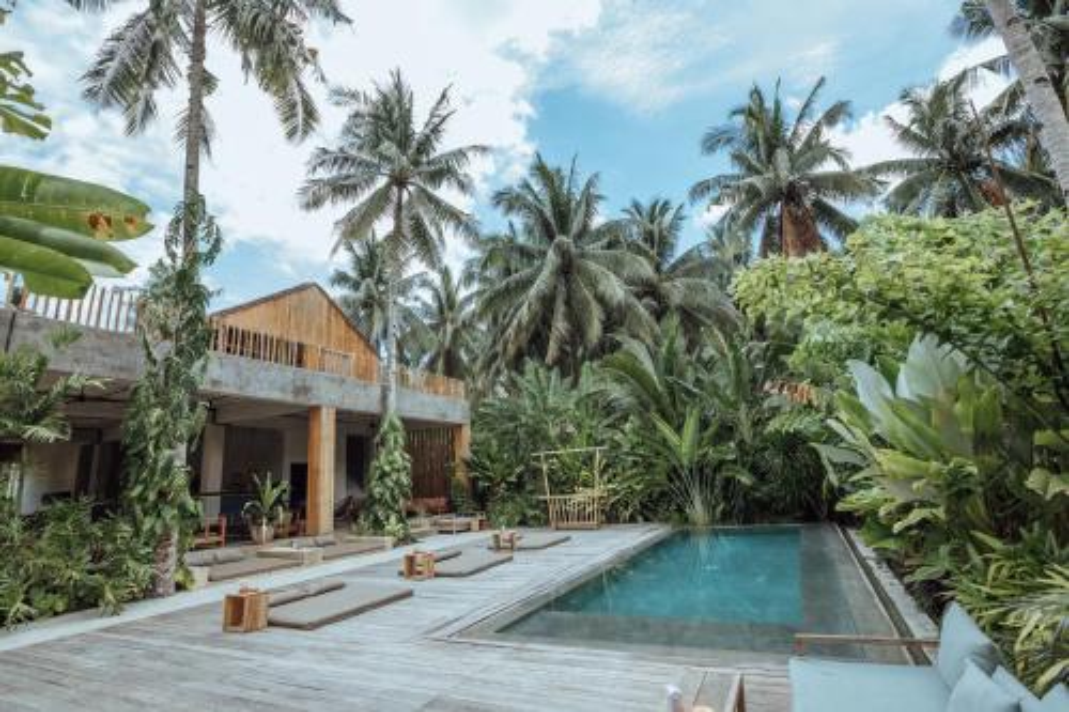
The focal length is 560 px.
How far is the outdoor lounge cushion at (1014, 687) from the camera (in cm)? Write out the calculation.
Edges: (995, 669), (1034, 706)
Physical span ≈ 17.5 cm
Span in the image = √((1034 − 995)² + (706 − 669)²) = 54 px
Depth = focal length × physical span ÷ span in the image = 560 × 17.5 ÷ 54 = 181.5 cm
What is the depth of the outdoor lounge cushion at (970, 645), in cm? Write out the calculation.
Edges: (950, 602), (950, 688)
Physical span ≈ 36.3 cm
Span in the image = 688 − 602 = 86 px
Depth = focal length × physical span ÷ span in the image = 560 × 36.3 ÷ 86 = 236.4 cm
